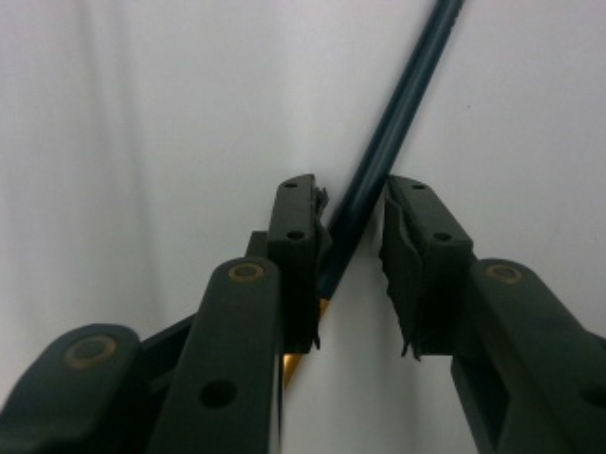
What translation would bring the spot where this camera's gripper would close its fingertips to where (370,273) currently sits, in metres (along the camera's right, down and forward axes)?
(0.009, 0.017, 0.005)

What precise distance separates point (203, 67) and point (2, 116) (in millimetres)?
54

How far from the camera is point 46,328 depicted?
0.386 feet

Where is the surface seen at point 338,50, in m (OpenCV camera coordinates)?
(0.009, -0.045, 0.105)

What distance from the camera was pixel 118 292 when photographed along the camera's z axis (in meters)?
0.115

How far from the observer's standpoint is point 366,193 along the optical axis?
10.6 centimetres

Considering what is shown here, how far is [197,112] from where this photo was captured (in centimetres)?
10.8

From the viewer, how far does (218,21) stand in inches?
4.13

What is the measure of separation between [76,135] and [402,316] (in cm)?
9.4

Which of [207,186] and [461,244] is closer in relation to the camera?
[461,244]

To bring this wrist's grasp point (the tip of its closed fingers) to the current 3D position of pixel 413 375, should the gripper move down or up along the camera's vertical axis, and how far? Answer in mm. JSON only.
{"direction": "down", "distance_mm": 47}

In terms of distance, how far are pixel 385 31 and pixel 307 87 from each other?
0.080ft

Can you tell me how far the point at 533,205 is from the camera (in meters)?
0.108

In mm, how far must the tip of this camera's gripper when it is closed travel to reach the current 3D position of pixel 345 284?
21

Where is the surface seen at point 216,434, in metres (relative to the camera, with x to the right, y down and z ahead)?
(-0.010, 0.023, 0.046)

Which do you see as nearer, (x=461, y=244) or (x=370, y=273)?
(x=461, y=244)

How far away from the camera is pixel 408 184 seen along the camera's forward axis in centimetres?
9.2

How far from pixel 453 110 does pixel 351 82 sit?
0.091 feet

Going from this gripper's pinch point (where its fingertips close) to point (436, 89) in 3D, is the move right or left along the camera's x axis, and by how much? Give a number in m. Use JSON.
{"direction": "right", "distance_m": 0.025}

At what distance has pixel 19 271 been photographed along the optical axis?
116 mm

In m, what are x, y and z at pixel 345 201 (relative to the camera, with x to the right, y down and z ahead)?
(0.011, -0.007, 0.108)

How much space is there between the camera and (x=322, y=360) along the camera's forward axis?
11.6cm

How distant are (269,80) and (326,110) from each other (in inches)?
0.65

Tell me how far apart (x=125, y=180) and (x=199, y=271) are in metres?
0.031
